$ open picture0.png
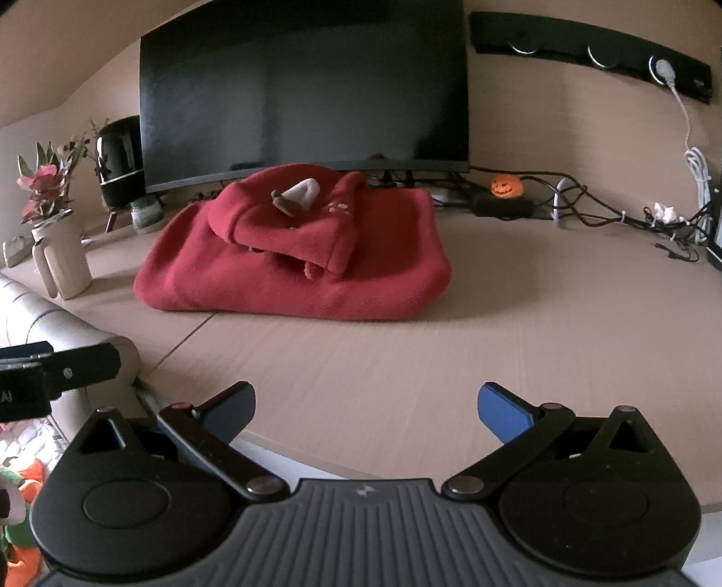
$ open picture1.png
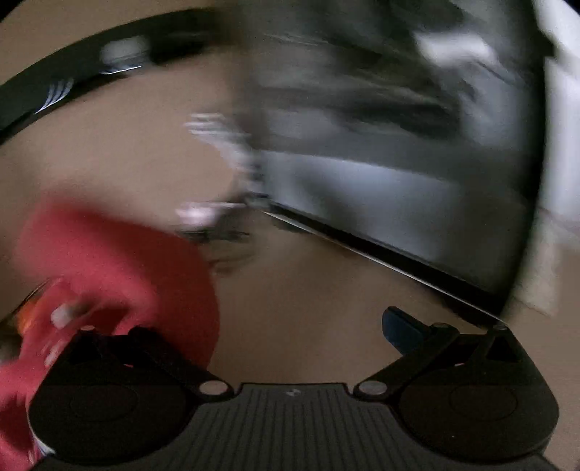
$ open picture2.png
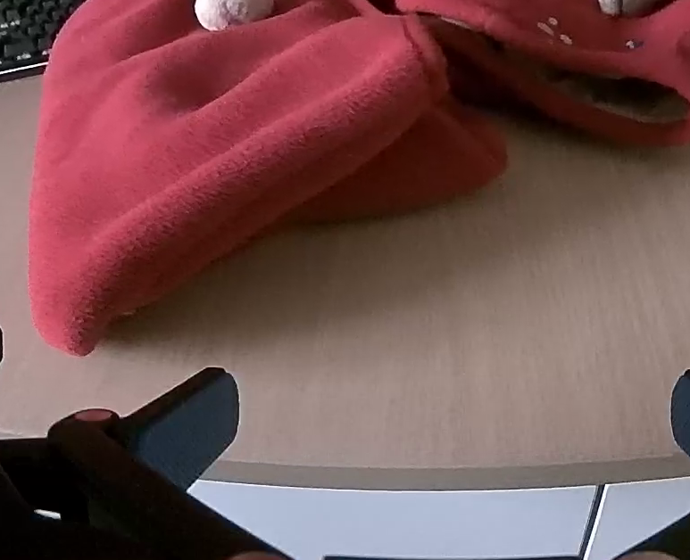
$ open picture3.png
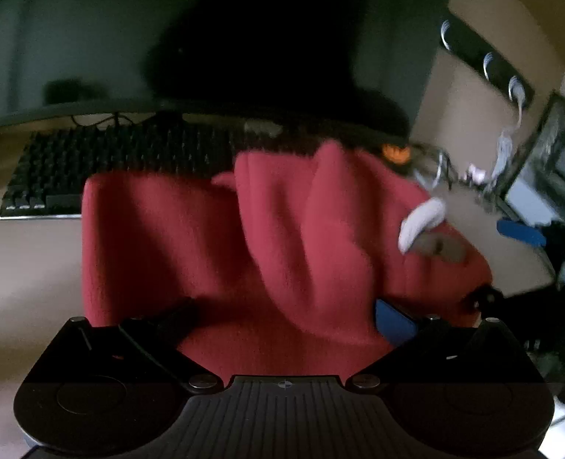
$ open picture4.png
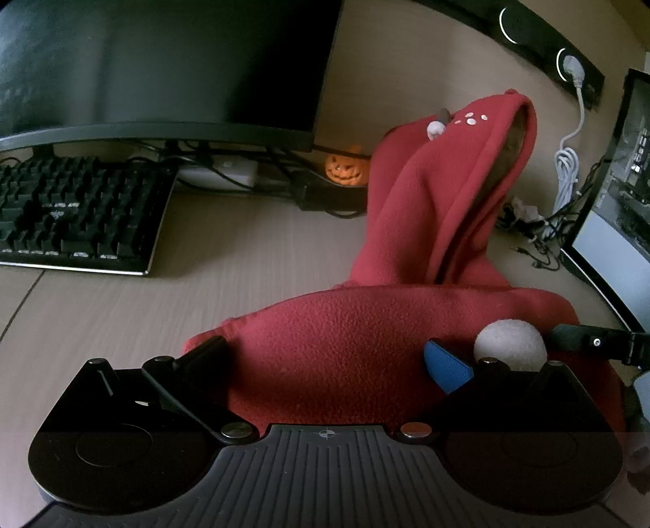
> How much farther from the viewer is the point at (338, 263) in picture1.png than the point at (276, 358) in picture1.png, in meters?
0.089
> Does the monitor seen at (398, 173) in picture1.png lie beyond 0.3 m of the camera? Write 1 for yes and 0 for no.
0
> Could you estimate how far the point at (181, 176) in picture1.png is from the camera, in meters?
0.363
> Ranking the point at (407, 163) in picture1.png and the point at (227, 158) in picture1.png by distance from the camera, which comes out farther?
point at (227, 158) in picture1.png
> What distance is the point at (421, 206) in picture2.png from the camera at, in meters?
0.288
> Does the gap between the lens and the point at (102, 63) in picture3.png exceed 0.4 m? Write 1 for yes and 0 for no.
0
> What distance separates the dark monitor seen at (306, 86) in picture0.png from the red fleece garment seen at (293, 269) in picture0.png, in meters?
0.355
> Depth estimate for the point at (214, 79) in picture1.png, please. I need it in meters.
0.343
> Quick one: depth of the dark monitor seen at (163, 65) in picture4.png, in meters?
0.189
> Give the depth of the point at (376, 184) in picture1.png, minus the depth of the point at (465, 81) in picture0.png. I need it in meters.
-0.208
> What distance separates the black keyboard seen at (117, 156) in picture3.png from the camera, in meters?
0.269
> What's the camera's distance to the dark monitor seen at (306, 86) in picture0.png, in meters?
0.483
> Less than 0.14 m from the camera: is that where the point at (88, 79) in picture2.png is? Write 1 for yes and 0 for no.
0
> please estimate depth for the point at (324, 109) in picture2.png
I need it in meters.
0.225
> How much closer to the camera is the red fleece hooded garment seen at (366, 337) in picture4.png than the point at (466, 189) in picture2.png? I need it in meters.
0.155
